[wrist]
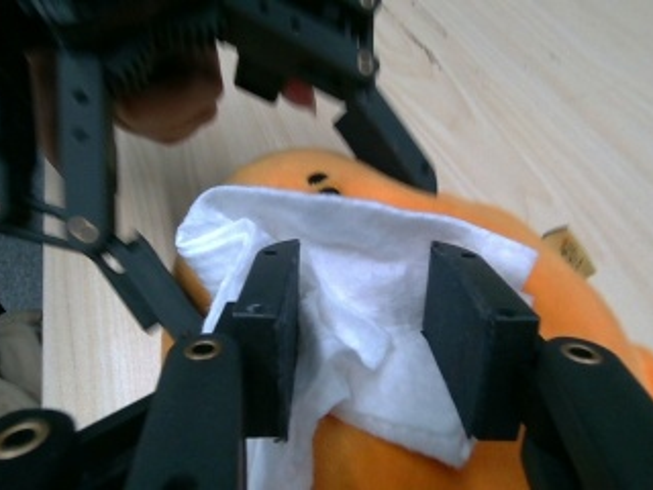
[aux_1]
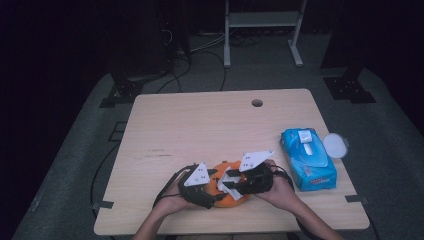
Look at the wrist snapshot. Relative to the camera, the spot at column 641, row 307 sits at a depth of 20 centimeters.
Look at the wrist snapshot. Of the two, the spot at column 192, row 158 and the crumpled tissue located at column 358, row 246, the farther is the spot at column 192, row 158.
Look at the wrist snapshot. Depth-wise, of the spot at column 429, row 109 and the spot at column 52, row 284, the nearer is the spot at column 52, row 284.
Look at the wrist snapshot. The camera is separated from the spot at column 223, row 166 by 25 centimeters.
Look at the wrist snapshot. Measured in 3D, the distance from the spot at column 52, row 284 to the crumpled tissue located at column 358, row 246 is 17 centimeters.
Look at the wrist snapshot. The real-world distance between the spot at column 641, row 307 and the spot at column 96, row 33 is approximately 23 centimeters.
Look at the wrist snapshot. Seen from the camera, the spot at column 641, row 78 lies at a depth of 30 centimeters.
